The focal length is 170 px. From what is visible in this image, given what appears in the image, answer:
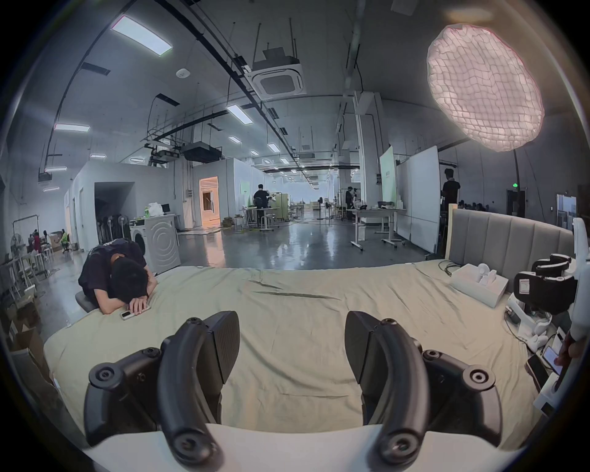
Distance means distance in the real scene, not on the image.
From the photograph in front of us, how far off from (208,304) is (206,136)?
7.527 metres

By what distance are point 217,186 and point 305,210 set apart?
4.095 meters

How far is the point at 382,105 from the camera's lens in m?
4.713

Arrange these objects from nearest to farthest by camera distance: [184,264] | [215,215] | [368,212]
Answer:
[184,264] → [368,212] → [215,215]

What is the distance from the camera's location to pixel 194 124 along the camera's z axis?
13.420 ft

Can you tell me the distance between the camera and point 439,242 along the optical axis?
7.224ft

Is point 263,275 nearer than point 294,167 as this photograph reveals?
Yes

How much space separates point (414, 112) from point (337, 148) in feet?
12.664

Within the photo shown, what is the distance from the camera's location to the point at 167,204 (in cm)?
600.6

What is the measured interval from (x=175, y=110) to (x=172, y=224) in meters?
4.995

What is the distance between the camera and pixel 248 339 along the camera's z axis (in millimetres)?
452

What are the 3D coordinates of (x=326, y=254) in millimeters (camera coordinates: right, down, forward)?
(558, 309, 3036)

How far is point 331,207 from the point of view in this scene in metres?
6.723

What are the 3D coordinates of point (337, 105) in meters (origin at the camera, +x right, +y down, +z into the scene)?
(1.599, -4.929, 5.214)

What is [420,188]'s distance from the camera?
2650mm

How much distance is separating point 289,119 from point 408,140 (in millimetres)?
4848

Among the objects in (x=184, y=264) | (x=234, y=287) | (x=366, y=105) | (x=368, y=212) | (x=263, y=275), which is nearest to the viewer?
(x=234, y=287)

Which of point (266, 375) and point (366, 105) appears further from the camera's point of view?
point (366, 105)

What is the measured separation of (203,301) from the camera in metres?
0.660

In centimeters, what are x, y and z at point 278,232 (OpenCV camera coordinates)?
(-50.7, -12.0, 522.5)

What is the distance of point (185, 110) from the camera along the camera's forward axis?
4064 mm

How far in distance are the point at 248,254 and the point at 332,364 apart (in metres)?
3.016
